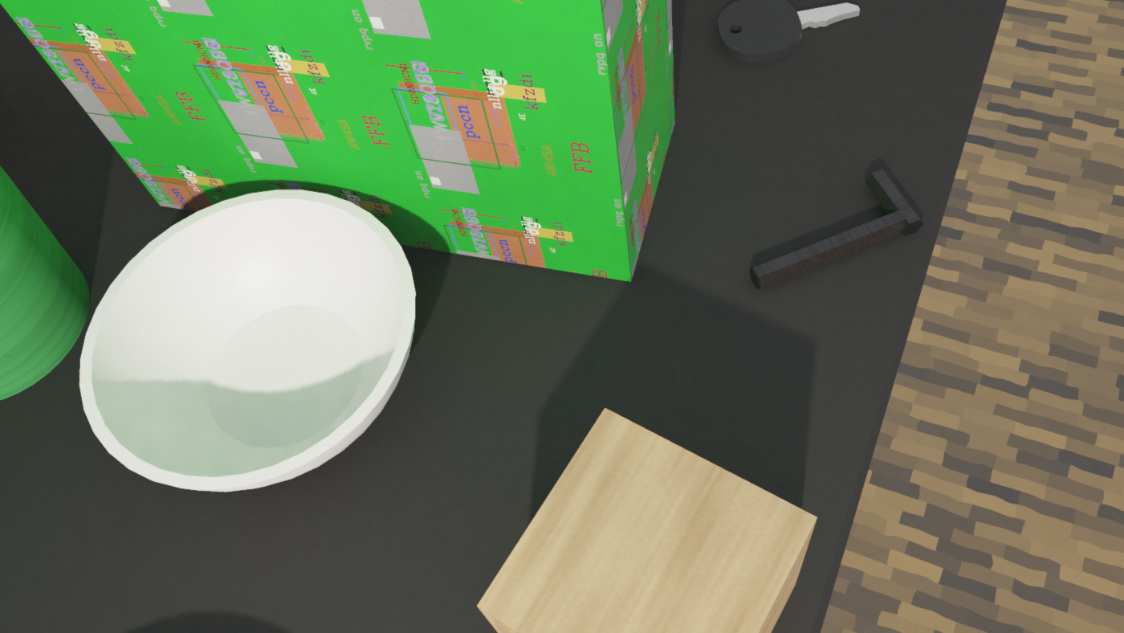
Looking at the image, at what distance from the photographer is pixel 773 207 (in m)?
0.269

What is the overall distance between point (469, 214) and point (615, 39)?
7.5cm

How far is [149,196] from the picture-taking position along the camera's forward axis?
301mm

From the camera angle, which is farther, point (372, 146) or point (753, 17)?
point (753, 17)

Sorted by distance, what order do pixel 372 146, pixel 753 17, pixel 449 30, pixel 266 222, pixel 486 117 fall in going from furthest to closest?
1. pixel 753 17
2. pixel 266 222
3. pixel 372 146
4. pixel 486 117
5. pixel 449 30

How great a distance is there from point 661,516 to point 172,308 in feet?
0.499

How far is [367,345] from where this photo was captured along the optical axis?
256 millimetres

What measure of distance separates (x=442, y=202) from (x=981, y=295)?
3.082 ft

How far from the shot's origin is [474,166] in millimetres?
234

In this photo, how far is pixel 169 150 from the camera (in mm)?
267

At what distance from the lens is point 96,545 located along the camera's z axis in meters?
0.241

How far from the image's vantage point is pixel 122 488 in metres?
0.249

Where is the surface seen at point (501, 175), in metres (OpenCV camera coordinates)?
(-0.015, -0.035, 0.235)

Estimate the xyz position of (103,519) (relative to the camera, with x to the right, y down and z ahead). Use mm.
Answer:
(-119, 52, 245)

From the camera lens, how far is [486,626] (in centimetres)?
21.9

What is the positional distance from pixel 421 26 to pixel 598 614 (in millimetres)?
122

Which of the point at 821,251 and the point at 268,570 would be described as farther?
the point at 821,251
